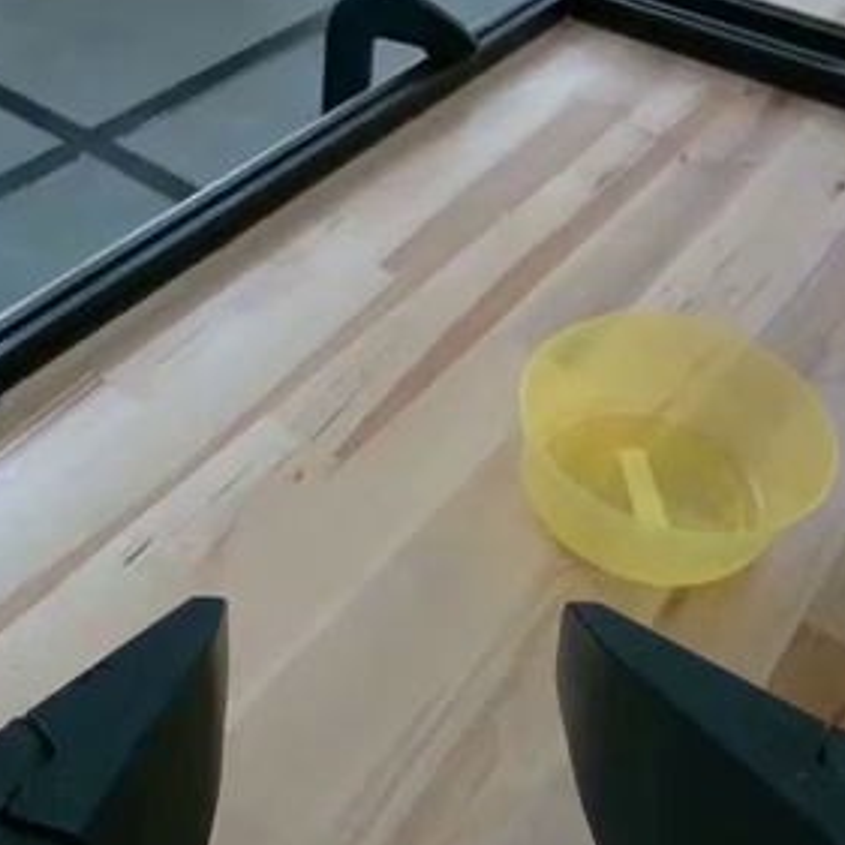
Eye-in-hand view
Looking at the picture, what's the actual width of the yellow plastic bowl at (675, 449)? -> The span of the yellow plastic bowl at (675, 449) from edge to edge is 11.8 cm.
